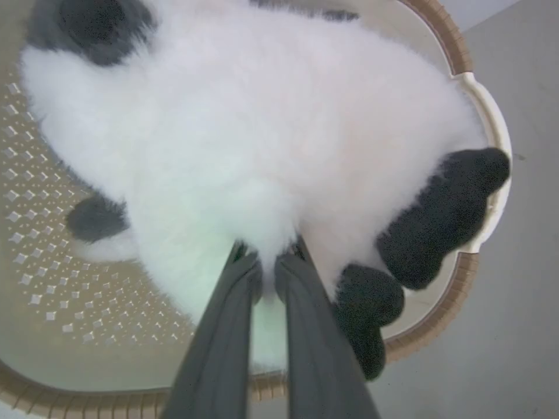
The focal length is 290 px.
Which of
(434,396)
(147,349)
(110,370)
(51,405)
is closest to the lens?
(51,405)

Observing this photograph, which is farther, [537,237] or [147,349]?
[537,237]

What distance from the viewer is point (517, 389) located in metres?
0.408

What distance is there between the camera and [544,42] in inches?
15.44

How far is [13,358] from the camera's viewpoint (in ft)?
0.429

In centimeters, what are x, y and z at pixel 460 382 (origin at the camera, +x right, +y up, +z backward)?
(24.6, -23.5, -38.4)

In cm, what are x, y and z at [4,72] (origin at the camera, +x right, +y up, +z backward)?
(-14.7, 7.3, -14.1)

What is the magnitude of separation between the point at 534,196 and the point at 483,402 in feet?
0.994

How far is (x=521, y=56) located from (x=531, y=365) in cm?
45.3

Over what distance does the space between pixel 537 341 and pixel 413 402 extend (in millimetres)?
224

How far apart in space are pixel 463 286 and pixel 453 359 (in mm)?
265

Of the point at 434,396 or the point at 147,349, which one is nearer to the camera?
the point at 147,349

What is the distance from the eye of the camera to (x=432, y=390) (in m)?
0.374

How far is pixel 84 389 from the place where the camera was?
135 mm

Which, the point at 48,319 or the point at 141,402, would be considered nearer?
the point at 141,402

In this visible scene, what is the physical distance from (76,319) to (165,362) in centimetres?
6.3

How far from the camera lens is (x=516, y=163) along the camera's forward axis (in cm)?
39.0

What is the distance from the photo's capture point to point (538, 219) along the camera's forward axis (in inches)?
15.97

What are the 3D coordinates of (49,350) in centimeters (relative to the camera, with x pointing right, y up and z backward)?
(-12.2, -7.5, -14.6)

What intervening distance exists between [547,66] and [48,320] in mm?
639

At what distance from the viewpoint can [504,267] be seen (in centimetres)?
39.2

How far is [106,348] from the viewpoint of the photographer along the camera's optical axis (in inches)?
6.53

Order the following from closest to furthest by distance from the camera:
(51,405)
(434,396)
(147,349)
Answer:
(51,405), (147,349), (434,396)
